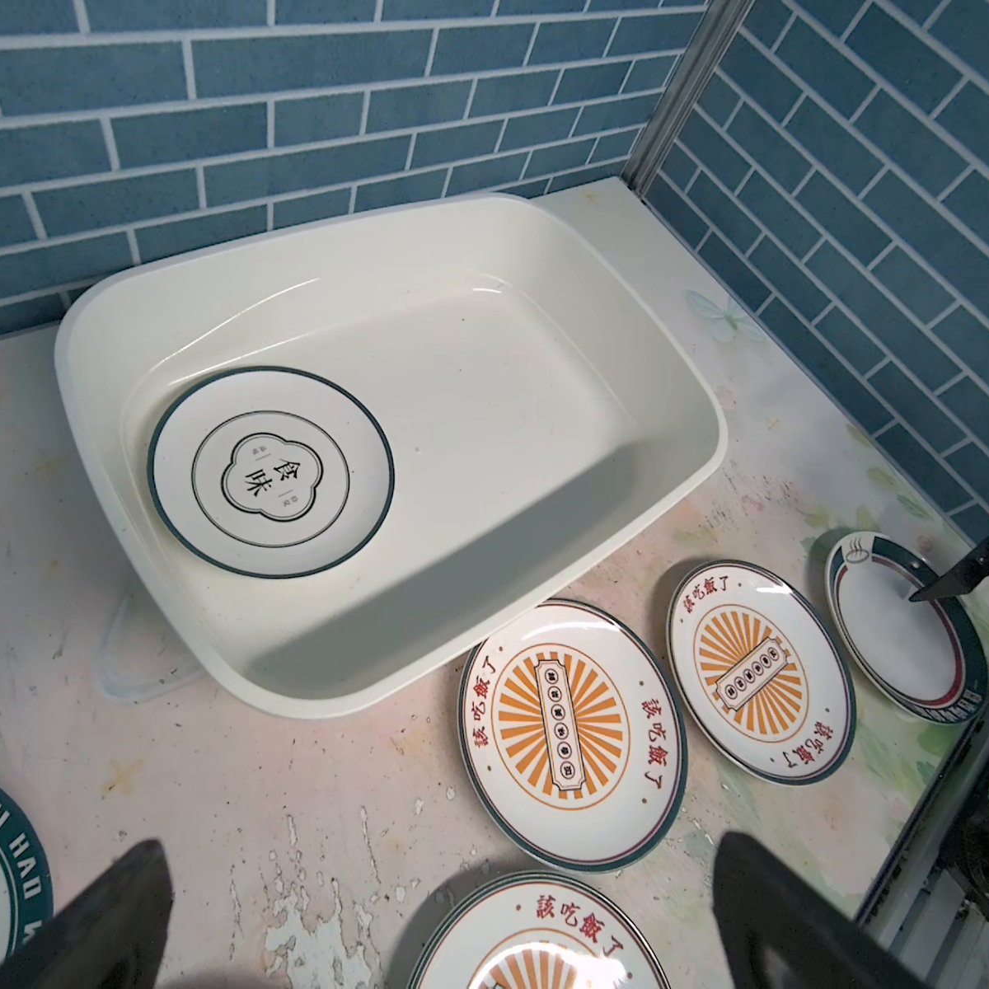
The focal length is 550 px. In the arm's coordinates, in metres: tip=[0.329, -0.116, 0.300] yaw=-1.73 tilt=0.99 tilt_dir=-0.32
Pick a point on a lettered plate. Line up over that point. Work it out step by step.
Lettered plate: pixel (572, 739)
Going straight down, the gripper lands at: (315, 870)
Gap right in the picture ~ 0.180 m
Gap up in the picture ~ 0.079 m
Picture right, in the arm's axes = (cos(yaw), sin(yaw)) = (cos(-1.73), sin(-1.73)) = (-0.159, -0.987)
Picture up, in the arm's axes = (-sin(yaw), cos(yaw)) = (0.987, -0.159)
Move = gap right * picture right + gap up * picture up = 0.180 * (-0.159, -0.987) + 0.079 * (0.987, -0.159) = (0.049, -0.190) m
Target = tip + move = (0.329, -0.116) + (0.049, -0.190) = (0.378, -0.306) m
Distance to move = sqrt(0.049**2 + (-0.190)**2) = 0.196 m
Lined up before moving (within 0.02 m)? 0.196 >= 0.02, so no
